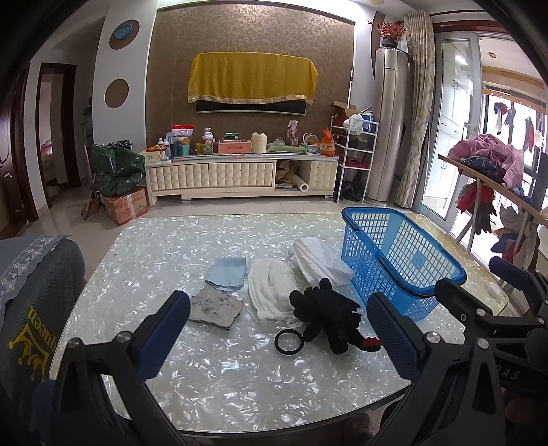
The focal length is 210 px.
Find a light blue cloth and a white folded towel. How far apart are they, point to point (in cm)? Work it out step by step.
Light blue cloth: pixel (228, 272), depth ≈ 41.8 cm
White folded towel: pixel (318, 263), depth ≈ 39.0 cm
Offset across the image ≈ 17.9 cm
Depth offset = 41.8 - 39.0 = 2.8 cm
Distance = √(offset across the image² + depth offset²) = √(17.9² + 2.8²) = 18.1 cm
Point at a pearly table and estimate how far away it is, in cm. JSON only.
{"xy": [178, 247], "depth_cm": 48.3}
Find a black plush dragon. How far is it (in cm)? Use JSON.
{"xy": [325, 314], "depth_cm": 28.9}
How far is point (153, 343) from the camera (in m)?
0.064
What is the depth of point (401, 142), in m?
1.786
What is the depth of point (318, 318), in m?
0.296
